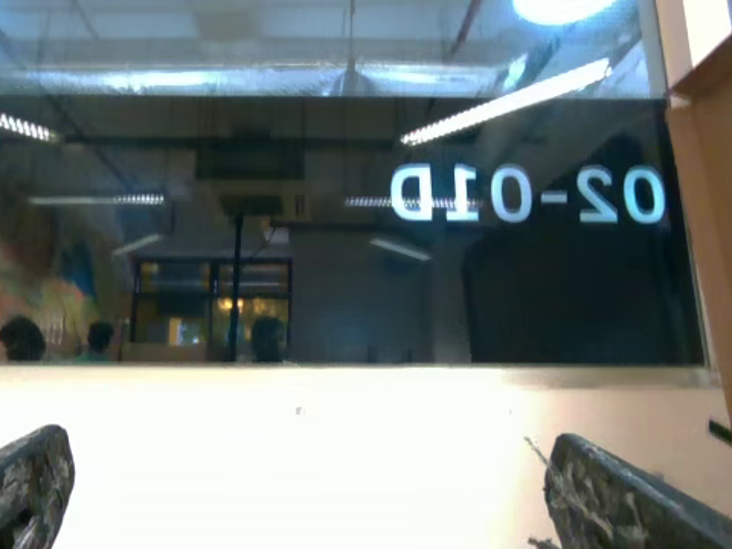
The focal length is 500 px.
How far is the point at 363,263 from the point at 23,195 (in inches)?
20.53

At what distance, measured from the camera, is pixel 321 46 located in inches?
30.06

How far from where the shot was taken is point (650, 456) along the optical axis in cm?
67.9

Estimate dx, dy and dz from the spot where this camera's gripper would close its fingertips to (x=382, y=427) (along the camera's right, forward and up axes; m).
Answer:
(0.030, 0.558, -0.166)

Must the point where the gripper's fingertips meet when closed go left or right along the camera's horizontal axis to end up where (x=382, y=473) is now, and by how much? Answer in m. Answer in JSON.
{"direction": "right", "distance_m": 0.029}

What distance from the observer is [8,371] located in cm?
61.2

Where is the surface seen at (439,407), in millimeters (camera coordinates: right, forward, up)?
(95, 665, -176)

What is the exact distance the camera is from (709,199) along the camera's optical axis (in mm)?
748

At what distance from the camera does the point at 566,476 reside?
0.304 feet

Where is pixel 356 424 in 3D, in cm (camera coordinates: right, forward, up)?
(-1.4, 64.9, -19.6)

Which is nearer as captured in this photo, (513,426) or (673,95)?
(513,426)

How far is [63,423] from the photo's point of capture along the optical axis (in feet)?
1.974

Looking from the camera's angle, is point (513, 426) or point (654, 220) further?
point (654, 220)

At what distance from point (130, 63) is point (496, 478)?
0.799m

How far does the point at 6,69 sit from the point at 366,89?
0.564 meters

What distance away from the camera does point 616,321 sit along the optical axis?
29.48 inches

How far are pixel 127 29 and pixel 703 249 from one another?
2.947 ft

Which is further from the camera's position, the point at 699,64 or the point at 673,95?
the point at 673,95

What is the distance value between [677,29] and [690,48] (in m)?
0.041

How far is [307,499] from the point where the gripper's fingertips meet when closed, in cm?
59.0

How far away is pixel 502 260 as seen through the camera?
0.754 metres

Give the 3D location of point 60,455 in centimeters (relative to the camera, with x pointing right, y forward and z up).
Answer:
(-5.6, 8.5, -3.3)

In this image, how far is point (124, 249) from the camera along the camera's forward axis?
0.700m

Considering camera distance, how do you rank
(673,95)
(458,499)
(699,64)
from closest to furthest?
(458,499), (699,64), (673,95)

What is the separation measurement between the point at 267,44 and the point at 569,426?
0.700 metres

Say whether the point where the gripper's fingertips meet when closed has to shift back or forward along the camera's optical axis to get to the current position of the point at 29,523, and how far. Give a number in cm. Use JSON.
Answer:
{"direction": "back", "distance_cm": 1.8}

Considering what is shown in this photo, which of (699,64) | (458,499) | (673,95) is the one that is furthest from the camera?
(673,95)
